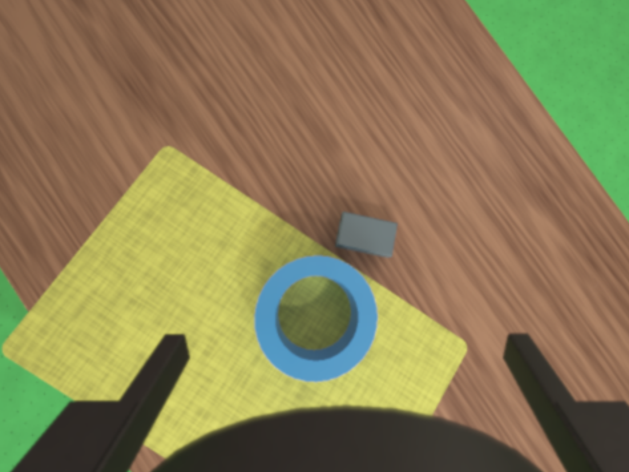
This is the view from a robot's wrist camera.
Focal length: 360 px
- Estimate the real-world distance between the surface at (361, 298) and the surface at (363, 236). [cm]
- 7 cm
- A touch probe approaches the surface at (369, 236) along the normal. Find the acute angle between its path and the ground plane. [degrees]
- 90°
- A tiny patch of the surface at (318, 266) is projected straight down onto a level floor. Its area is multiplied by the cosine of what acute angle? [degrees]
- 0°
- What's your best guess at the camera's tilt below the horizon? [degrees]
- 83°
